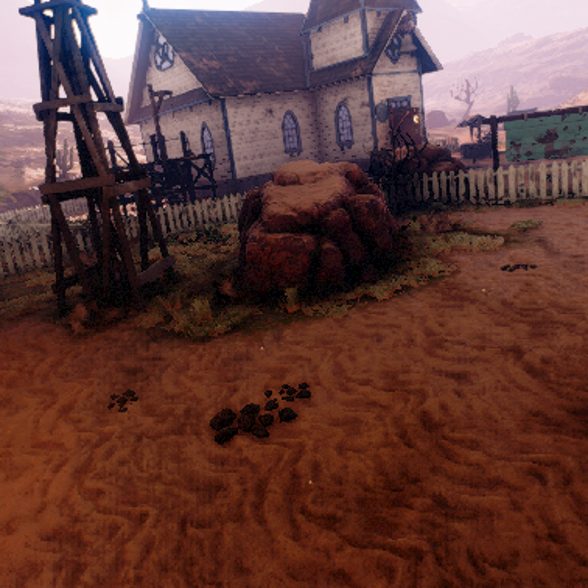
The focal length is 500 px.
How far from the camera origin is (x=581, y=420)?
4.43 m

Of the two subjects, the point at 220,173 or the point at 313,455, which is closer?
the point at 313,455

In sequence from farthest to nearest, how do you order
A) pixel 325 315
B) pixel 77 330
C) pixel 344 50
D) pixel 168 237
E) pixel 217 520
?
pixel 344 50
pixel 168 237
pixel 77 330
pixel 325 315
pixel 217 520

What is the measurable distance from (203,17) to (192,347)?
83.7 feet

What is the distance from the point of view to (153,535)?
12.1 feet

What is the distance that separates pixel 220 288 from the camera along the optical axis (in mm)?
8210

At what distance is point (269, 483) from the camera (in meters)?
4.09

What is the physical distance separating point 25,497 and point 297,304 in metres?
4.57

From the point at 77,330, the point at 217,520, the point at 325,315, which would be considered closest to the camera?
the point at 217,520

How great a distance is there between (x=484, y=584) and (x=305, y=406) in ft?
7.64

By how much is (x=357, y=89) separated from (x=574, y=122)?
1303cm

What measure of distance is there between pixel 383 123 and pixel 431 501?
2350 centimetres

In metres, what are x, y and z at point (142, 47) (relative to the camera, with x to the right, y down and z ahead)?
(-8.56, -13.91, 26.36)

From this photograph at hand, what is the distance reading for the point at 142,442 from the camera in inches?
190

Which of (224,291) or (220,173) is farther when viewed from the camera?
(220,173)

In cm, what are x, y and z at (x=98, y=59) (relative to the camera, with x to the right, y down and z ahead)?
(-347, -416, 827)

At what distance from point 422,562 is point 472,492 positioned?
75cm

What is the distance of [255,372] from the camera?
5.96 metres

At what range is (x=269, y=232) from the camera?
8272mm

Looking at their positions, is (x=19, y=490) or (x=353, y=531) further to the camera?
(x=19, y=490)

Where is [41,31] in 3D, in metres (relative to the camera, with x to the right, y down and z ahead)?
(-4.27, -4.42, 7.75)

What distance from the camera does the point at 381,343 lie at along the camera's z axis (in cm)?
634

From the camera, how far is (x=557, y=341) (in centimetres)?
585
